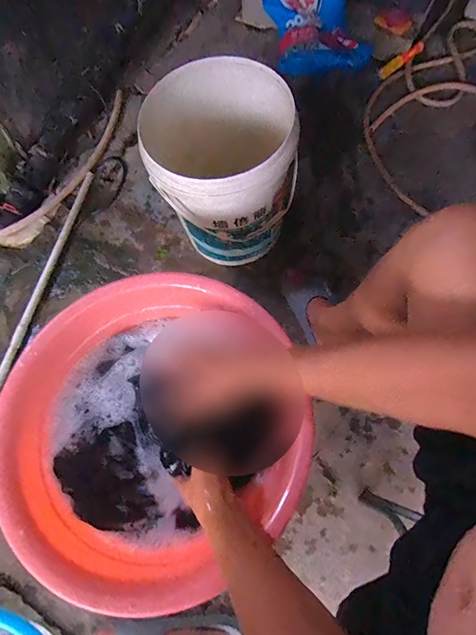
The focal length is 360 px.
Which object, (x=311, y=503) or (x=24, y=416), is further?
(x=311, y=503)

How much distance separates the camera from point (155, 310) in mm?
646

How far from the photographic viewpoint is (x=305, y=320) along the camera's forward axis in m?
0.873

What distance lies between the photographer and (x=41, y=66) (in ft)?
3.218

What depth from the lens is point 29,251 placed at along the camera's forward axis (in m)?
1.019

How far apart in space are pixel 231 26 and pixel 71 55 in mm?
604

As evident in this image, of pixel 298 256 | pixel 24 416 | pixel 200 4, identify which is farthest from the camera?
pixel 200 4

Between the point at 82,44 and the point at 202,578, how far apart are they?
1.313 m

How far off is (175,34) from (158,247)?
0.797 meters

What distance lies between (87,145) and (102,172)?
5.12 inches

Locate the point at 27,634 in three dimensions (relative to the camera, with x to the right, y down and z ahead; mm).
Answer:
(-338, 509, 577)

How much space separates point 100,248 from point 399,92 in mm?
1029

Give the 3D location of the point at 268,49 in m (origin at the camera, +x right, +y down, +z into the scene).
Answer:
(0.113, -0.978, 1.315)

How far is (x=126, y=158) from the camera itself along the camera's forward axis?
3.650ft

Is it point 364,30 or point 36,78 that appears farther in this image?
point 364,30

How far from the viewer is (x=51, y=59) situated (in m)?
0.994

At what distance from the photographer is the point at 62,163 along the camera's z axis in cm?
107.8

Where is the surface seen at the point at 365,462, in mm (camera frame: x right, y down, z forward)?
(271, 309, 767)

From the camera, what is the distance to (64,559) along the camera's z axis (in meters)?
0.468

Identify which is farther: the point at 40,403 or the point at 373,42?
the point at 373,42

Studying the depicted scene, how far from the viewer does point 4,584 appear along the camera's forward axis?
734mm

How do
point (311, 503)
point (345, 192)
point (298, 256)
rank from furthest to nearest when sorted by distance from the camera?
point (345, 192) → point (298, 256) → point (311, 503)

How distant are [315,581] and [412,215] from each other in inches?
36.75
